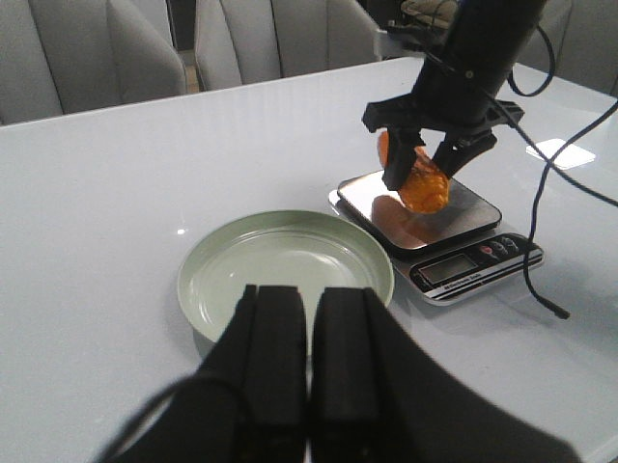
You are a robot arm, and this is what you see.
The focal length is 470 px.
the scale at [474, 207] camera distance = 51 centimeters
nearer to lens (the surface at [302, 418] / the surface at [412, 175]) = the surface at [302, 418]
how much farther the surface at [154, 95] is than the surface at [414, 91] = 61 centimeters
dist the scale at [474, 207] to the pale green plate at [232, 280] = 26 centimeters
